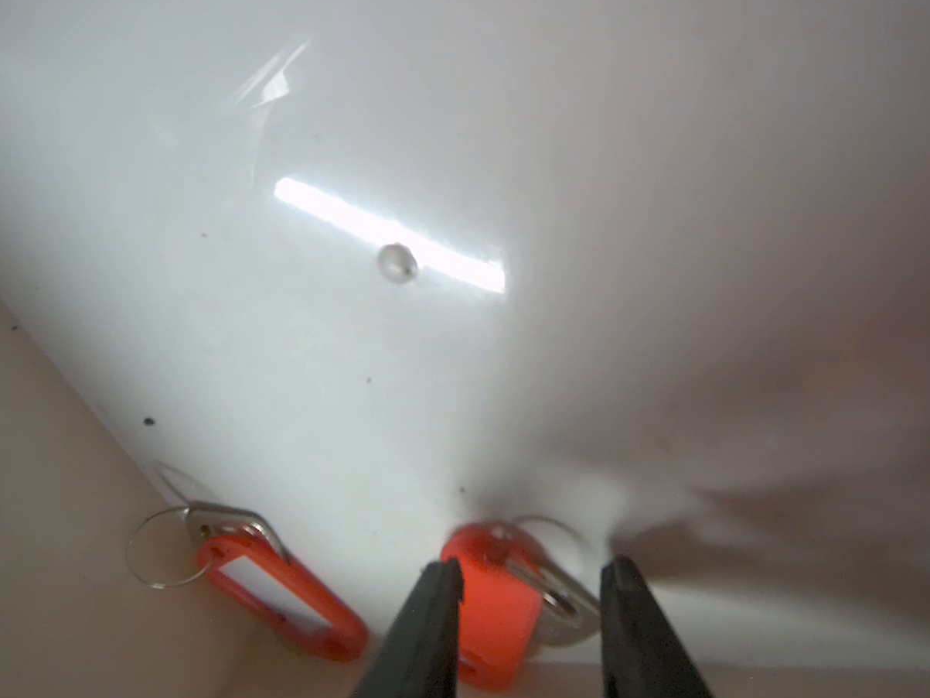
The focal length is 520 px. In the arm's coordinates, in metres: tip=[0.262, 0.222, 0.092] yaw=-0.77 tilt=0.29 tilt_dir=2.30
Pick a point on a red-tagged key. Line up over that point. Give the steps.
Red-tagged key: at (493, 614)
Where the gripper would land: (527, 585)
Error right in the picture ≈ -0.007 m
Error up in the picture ≈ -0.010 m
Picture right, in the arm's axes = (cos(yaw), sin(yaw)) = (cos(-0.77), sin(-0.77)) = (0.718, -0.696)
Picture up, in the arm's axes = (-sin(yaw), cos(yaw)) = (0.696, 0.718)
Move = error right · picture right + error up · picture up = -0.007 · (0.718, -0.696) + (-0.010) · (0.696, 0.718) = (-0.012, -0.002) m
Goal = tip + move = (0.262, 0.222) + (-0.012, -0.002) = (0.250, 0.220) m
Length of the move = √((-0.012)² + (-0.002)²) = 0.012 m
Already lined up (within 0.02 m)? 0.012 < 0.02, so yes
